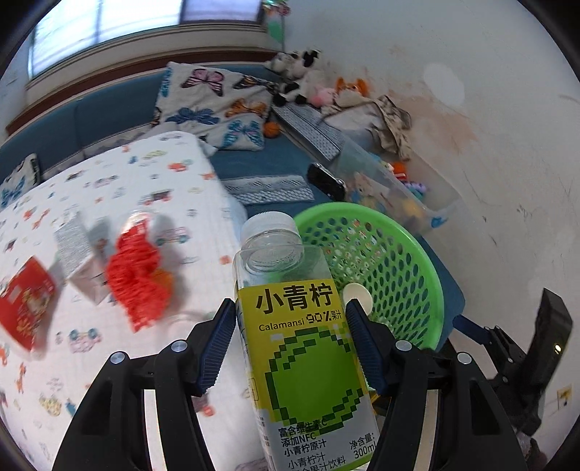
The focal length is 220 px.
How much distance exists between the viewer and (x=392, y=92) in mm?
710

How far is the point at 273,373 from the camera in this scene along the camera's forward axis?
8.5 centimetres

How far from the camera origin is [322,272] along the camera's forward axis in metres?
0.114

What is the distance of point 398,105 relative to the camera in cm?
71.5

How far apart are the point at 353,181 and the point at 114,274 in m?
0.750

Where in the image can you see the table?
(173, 170)

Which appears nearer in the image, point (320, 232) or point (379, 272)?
point (320, 232)

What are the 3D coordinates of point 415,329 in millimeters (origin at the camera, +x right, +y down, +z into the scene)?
(198, 130, 294)

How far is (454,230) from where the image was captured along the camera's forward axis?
0.694 m

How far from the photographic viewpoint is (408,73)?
23.63 inches

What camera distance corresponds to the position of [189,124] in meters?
0.834

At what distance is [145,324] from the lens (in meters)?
0.158

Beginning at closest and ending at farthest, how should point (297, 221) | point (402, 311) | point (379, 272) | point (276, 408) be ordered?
point (276, 408)
point (297, 221)
point (402, 311)
point (379, 272)

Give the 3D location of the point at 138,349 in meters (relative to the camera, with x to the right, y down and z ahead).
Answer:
(-0.153, 0.105, 0.170)

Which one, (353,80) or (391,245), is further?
(353,80)

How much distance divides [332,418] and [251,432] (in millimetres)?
133

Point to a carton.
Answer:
(81,261)

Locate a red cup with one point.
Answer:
[25,308]

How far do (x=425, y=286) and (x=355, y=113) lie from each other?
2.606ft

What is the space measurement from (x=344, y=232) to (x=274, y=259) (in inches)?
11.01

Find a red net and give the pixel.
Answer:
[139,275]

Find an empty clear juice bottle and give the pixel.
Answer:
(297, 333)

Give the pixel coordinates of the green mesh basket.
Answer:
(421, 275)
